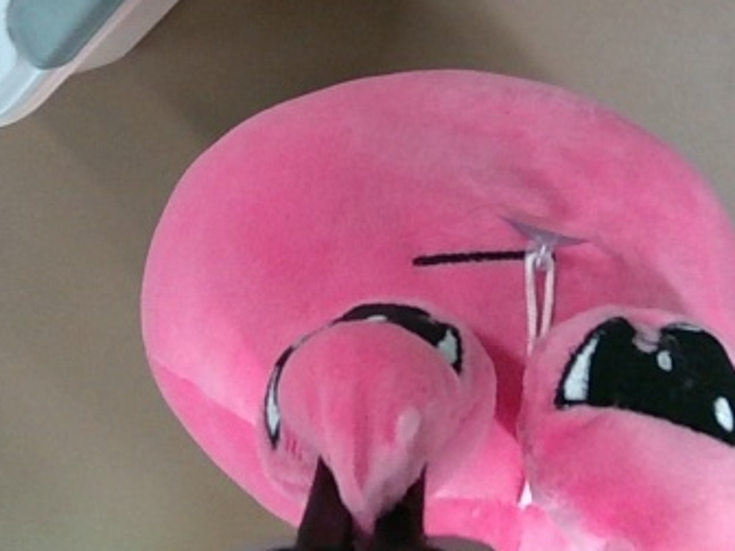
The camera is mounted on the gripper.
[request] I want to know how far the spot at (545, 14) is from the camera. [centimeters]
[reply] Approximately 49.2 cm.
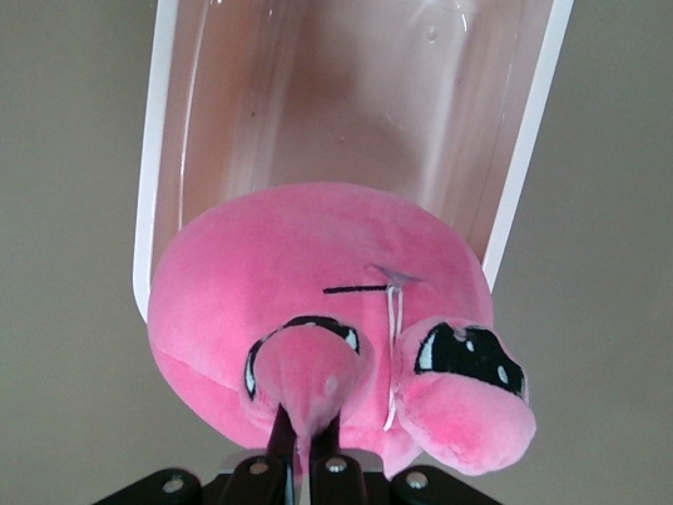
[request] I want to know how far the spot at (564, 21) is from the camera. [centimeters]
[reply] Approximately 27.8 cm.
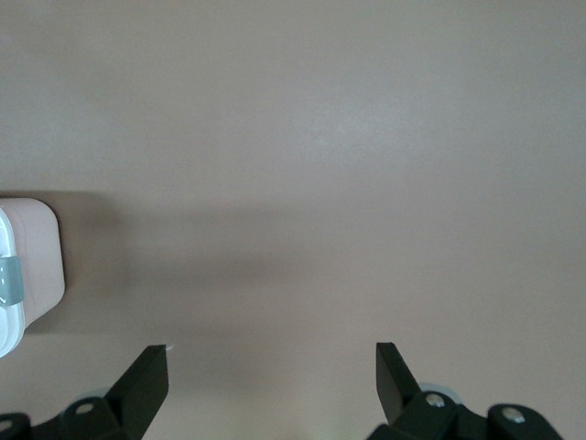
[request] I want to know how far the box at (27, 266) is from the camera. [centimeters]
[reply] Approximately 50.6 cm.
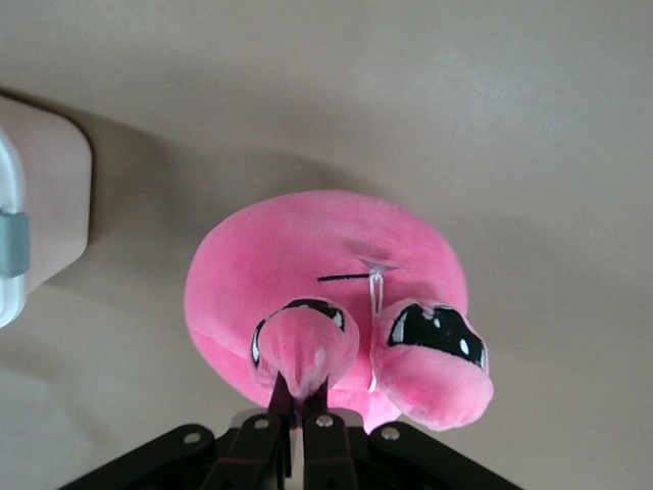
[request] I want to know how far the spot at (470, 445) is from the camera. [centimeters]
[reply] Approximately 56.1 cm.
